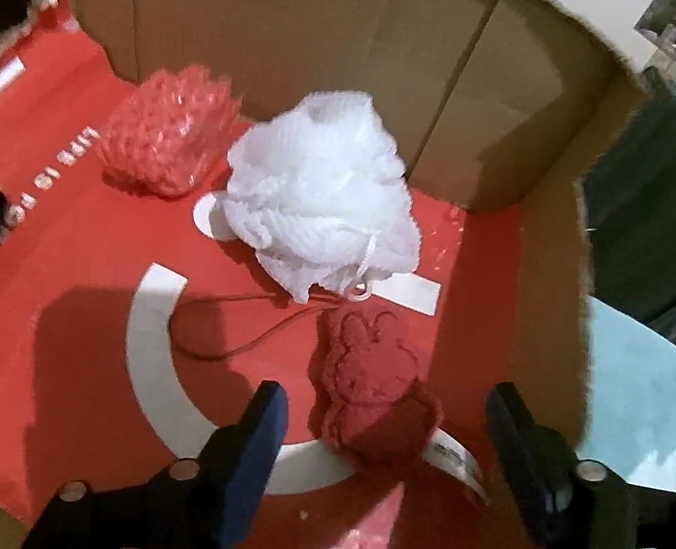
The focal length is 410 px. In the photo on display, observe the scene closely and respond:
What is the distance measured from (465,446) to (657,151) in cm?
80.8

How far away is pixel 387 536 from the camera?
0.454 ft

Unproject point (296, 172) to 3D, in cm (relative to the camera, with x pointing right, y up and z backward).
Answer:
(-1.6, 3.9, -15.3)

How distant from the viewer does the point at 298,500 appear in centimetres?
14.1

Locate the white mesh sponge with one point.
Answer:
[321, 195]

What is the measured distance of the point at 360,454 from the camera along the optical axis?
0.14 m

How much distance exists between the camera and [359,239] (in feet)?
0.52

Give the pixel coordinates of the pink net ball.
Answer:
(167, 137)

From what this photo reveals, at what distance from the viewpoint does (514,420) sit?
8.6 cm

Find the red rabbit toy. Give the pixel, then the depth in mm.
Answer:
[371, 386], 143 mm

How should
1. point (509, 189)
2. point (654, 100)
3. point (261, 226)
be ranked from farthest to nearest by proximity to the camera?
point (654, 100) → point (509, 189) → point (261, 226)

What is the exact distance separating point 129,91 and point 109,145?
0.371 feet

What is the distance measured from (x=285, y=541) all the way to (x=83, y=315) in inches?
5.07

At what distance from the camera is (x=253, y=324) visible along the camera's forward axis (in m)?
0.18

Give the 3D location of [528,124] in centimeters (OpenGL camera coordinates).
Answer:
(9.5, 7.8, -18.2)

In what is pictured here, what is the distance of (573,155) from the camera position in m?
0.17

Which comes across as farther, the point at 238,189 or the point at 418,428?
the point at 238,189

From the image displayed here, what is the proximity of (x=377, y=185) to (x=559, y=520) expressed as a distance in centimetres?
13.4

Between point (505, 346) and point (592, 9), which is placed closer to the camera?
point (505, 346)

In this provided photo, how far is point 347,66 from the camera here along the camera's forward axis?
19.6 centimetres
